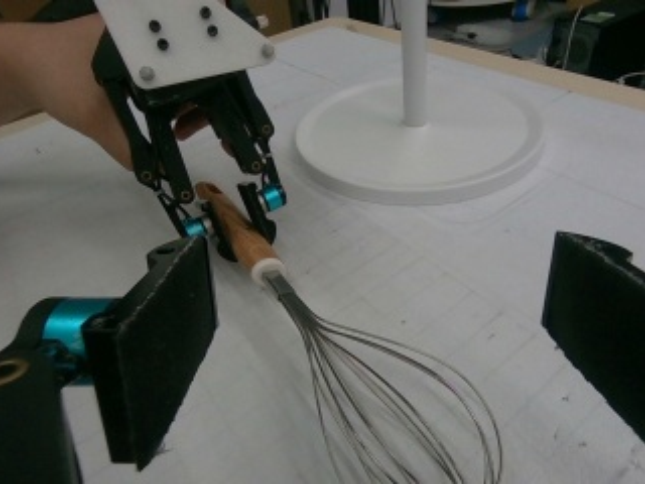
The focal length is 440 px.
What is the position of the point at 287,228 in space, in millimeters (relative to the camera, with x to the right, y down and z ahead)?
(-24, -9, 304)

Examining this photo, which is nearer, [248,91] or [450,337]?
[450,337]

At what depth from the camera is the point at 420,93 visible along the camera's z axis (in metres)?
0.35

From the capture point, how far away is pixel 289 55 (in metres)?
0.59

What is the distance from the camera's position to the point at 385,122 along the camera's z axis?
1.259ft

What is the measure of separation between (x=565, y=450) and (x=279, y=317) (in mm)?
147

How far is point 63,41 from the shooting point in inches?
9.30

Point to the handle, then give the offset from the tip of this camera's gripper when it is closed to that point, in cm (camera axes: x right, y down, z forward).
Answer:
(240, 236), offset (-5.9, -0.9, 14.3)

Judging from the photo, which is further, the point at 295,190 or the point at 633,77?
the point at 633,77

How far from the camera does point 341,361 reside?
0.709 feet

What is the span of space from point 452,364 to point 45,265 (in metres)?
0.28

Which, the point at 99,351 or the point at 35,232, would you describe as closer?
the point at 99,351

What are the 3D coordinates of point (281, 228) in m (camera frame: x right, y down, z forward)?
(-0.028, -0.009, 0.305)

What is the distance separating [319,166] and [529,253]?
0.536 ft

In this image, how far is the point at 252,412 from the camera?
20.3cm

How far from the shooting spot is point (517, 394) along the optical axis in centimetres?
19.2

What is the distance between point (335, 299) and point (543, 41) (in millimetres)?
2622

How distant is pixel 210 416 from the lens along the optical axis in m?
0.20
